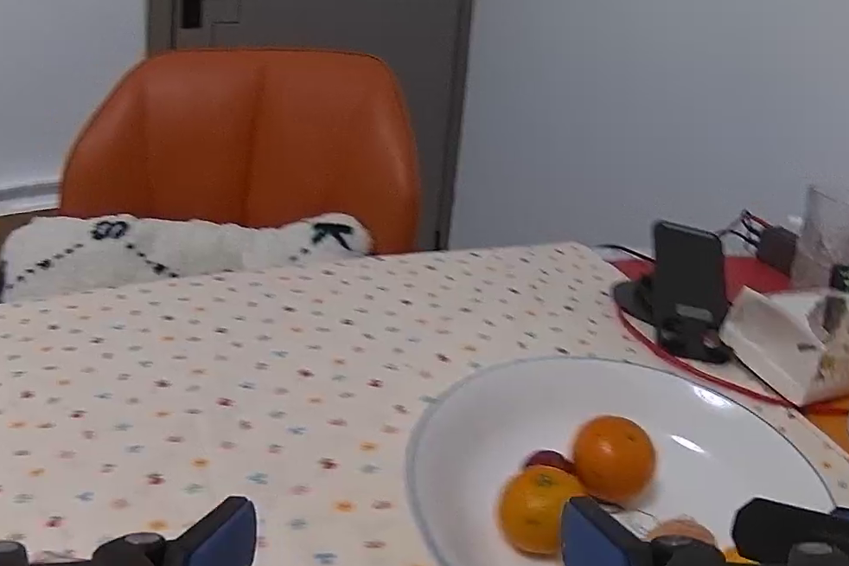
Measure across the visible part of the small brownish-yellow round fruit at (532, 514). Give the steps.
Actual span ≈ 3.8 cm
Endpoints: (518, 548), (554, 467)
Span in pixels = √((554 - 518)² + (548 - 467)²) = 89 px
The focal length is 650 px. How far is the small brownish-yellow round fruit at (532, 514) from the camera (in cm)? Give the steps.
Depth = focal length × actual span / span in pixels = 650 × 3.8 / 89 = 27.8 cm
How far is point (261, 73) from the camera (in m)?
0.784
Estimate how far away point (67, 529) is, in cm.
26.1
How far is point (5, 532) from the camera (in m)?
0.251
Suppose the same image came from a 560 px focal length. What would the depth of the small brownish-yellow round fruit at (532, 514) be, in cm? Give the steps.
Depth = focal length × actual span / span in pixels = 560 × 3.8 / 89 = 23.9 cm
